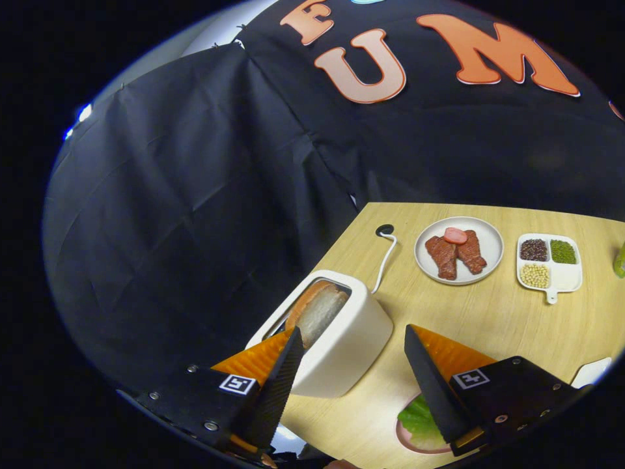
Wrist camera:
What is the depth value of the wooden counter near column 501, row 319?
Roughly 22.7 cm from the viewpoint.
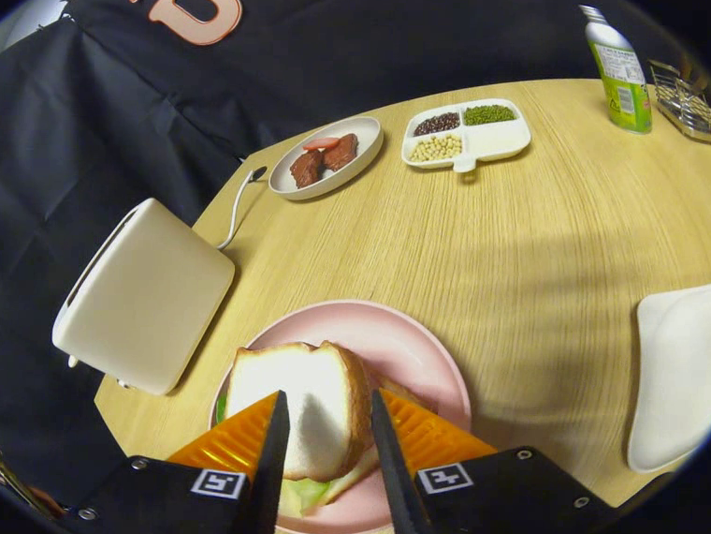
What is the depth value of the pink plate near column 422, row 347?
Roughly 19.8 cm from the viewpoint.
